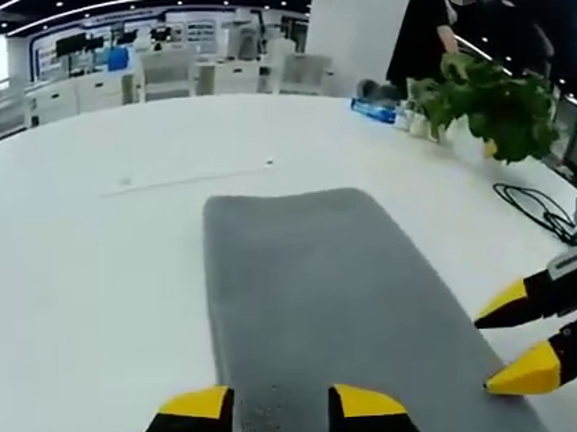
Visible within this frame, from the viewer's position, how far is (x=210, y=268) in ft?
0.732

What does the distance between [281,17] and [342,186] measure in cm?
655.4

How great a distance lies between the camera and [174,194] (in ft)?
1.052

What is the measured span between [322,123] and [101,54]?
5695 mm

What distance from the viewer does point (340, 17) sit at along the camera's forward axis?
108.85 inches

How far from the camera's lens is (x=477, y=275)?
0.259 meters

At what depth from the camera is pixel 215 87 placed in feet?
7.709

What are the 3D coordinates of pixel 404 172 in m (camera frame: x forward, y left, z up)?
(0.474, -0.197, 0.079)

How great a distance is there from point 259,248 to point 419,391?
0.168 m

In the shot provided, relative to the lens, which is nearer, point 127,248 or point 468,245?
point 127,248

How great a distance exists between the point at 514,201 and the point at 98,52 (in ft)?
20.270

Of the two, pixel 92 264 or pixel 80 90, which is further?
pixel 80 90

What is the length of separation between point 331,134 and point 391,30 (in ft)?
8.401

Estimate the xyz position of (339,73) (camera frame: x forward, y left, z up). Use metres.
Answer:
(2.880, -0.536, 1.563)

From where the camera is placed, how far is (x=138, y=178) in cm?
35.0

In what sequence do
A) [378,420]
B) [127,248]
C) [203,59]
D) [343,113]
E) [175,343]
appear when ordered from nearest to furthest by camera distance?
[378,420]
[175,343]
[127,248]
[343,113]
[203,59]

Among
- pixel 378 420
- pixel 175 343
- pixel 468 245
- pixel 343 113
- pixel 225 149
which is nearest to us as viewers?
pixel 378 420

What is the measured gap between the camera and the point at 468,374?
5.71 inches

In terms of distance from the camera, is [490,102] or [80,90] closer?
[490,102]

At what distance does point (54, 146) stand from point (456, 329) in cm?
73.4

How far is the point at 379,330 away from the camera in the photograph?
181 mm

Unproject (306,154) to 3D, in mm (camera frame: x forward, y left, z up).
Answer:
(471, -29, 100)

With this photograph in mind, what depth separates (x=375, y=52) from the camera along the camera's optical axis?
2530 mm
